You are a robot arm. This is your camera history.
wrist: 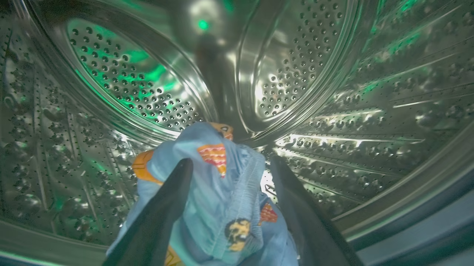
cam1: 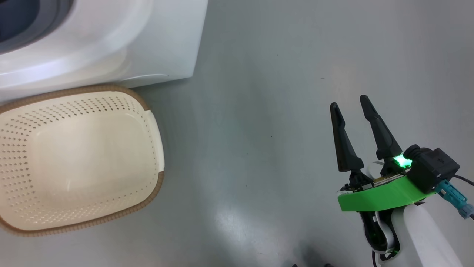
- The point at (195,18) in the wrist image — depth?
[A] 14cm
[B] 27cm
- B
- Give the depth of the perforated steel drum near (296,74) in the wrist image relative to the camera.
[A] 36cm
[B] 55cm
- A
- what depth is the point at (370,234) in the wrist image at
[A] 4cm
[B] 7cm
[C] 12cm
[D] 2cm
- C
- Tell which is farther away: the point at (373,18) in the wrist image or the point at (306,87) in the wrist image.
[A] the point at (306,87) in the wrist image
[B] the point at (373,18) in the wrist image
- A
